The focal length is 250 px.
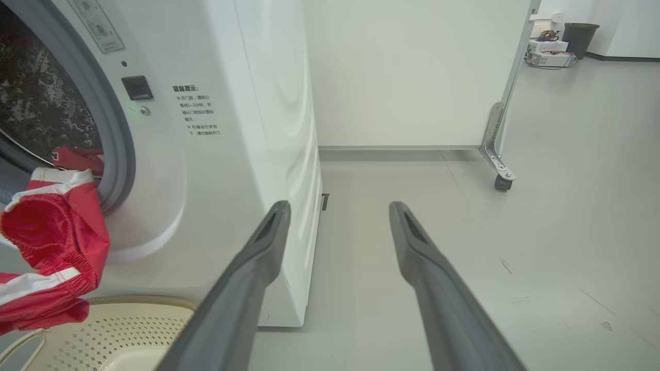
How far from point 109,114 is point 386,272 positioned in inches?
21.13

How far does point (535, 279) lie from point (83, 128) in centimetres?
84.0

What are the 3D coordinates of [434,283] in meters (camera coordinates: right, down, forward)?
(0.029, 0.027, 0.068)

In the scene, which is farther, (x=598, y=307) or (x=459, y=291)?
(x=598, y=307)

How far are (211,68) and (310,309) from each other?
0.460 meters

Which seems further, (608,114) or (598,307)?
(608,114)

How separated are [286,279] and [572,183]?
3.052ft

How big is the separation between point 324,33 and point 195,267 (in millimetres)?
630

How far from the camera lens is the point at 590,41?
77.22 inches

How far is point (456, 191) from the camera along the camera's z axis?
0.776 meters

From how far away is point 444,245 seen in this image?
0.616m

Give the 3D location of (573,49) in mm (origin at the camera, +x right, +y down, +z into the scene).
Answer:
(2090, -1151, 2043)

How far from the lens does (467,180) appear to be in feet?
2.676

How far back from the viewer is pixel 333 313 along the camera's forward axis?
1.617 feet

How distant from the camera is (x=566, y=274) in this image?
52.6cm

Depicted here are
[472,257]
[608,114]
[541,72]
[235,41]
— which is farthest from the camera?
[541,72]

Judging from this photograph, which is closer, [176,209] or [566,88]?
[176,209]

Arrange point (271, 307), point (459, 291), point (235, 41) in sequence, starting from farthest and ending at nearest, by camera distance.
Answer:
point (271, 307) > point (235, 41) > point (459, 291)

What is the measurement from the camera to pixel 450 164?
2.936ft

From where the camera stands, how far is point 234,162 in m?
0.239

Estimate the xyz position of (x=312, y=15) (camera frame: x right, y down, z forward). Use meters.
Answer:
(-0.039, -0.432, 0.642)

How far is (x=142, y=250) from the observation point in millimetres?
339

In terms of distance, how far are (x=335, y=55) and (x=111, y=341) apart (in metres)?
0.797
